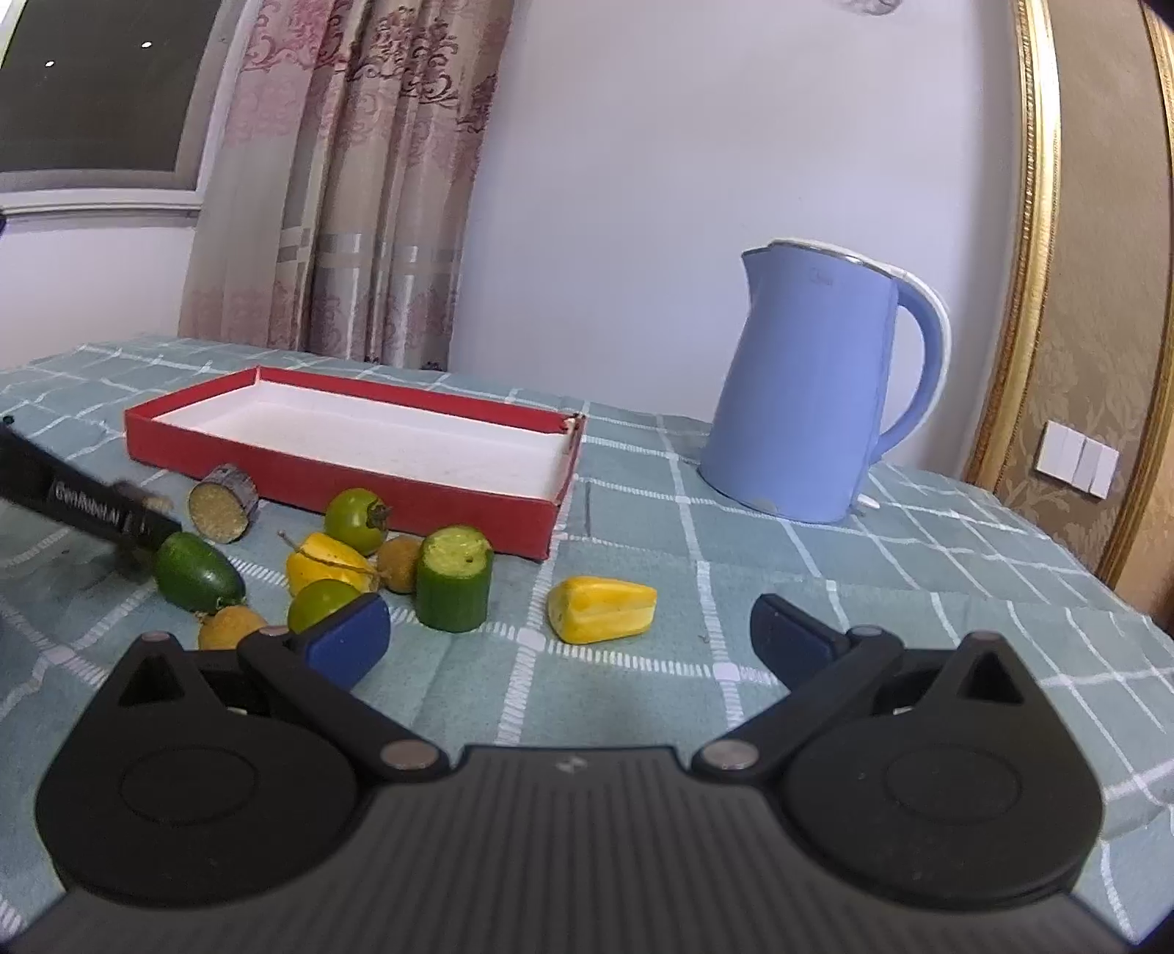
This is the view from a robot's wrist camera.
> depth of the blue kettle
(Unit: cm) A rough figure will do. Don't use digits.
Forty-two centimetres
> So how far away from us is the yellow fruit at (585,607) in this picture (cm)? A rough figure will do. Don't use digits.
Twenty-three centimetres
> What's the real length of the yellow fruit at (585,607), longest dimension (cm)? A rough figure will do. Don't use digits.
Five centimetres
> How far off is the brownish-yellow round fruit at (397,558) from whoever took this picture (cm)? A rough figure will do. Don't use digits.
Twenty-four centimetres
